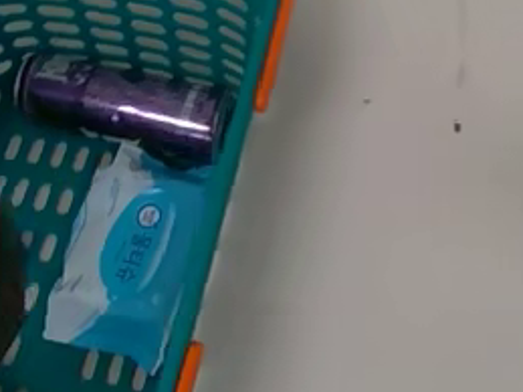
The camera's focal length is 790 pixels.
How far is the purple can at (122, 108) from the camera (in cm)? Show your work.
Physical span ≈ 5.5 cm
Edge pixels: (116, 139), (130, 69)
Span in the image = sqrt((130 - 116)^2 + (139 - 69)^2) = 71 px
Depth = focal length * physical span / span in the image = 790 * 5.5 / 71 = 61.2 cm
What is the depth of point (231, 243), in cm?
44.8
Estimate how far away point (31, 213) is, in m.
0.585
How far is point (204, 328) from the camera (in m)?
0.426
